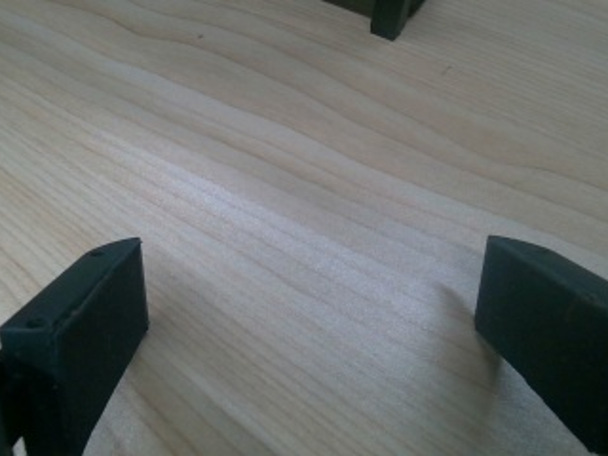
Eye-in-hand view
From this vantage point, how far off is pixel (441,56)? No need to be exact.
13 centimeters
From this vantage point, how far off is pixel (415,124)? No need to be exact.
11 centimeters
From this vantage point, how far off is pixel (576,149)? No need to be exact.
11 centimeters
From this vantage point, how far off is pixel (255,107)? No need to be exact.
11 centimeters
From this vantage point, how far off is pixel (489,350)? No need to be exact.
8 centimeters
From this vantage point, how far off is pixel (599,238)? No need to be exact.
10 centimeters
